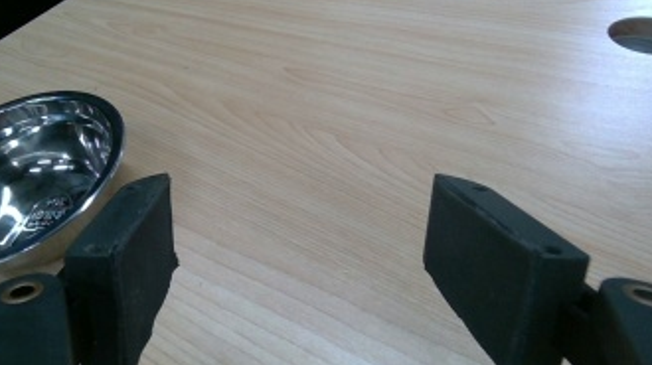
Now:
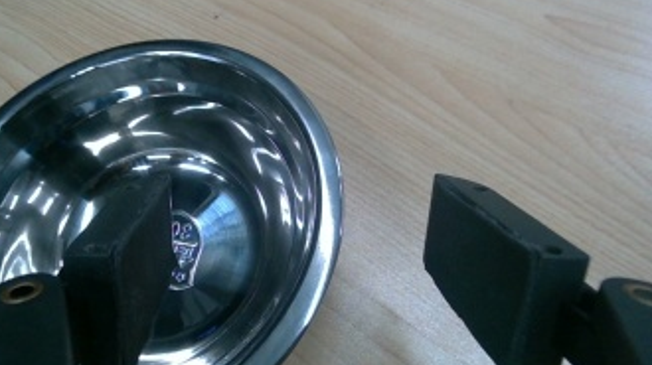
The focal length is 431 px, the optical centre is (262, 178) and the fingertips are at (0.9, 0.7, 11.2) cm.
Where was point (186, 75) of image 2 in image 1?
[68, 111]
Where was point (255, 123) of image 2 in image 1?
[102, 136]
